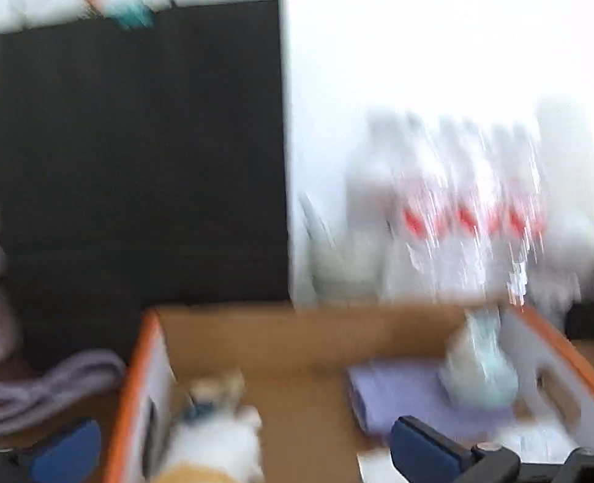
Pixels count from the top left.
[INFO] the spot at pixel (78, 241) depth from viewpoint (cm): 35
[INFO] pixel of the cardboard box: (150, 382)
[INFO] depth of the pale green plastic bag (cm): 33
